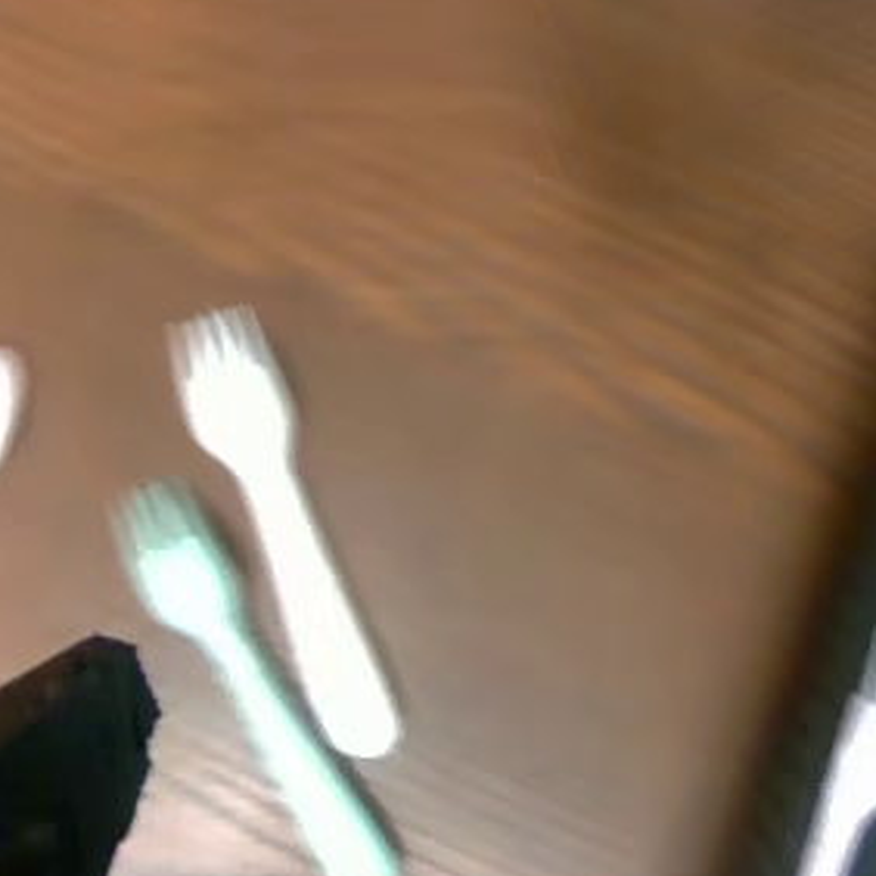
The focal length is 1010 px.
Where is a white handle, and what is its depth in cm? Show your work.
Position in the image: (352, 700)
Opposite edges: (253, 476), (375, 755)
Apparent size = sqrt((375 - 253)^2 + (755 - 476)^2) = 305 px
Actual size: about 10.3 cm
Depth = focal length * actual size / apparent size = 1010 * 10.3 / 305 = 34.1 cm
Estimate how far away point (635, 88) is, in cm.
36.9
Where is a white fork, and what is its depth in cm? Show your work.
Position in the image: (228, 374)
Opposite edges: (206, 318), (358, 755)
Apparent size = sqrt((358 - 206)^2 + (755 - 318)^2) = 463 px
Actual size: about 15.8 cm
Depth = focal length * actual size / apparent size = 1010 * 15.8 / 463 = 34.5 cm
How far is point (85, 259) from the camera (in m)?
0.353
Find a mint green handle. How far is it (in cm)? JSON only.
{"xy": [343, 834], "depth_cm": 33.7}
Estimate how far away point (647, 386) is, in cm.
35.9
